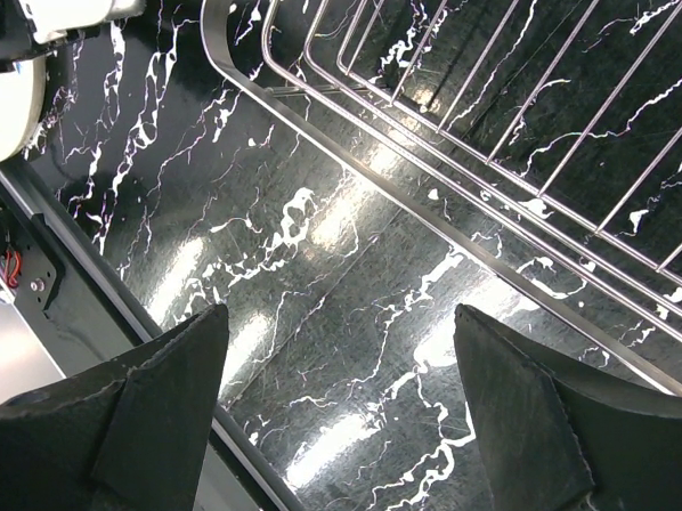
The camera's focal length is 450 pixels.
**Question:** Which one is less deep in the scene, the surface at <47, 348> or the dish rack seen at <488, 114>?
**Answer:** the dish rack seen at <488, 114>

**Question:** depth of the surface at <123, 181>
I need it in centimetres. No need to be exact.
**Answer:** roughly 39 cm

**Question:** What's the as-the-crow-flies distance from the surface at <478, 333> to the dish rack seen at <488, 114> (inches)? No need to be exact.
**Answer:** roughly 6 in

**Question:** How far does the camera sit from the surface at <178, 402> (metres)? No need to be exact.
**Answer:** roughly 0.10 m

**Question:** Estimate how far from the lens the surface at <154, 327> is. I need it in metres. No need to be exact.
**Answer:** roughly 0.41 m

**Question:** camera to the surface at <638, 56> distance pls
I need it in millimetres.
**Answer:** roughly 203 mm

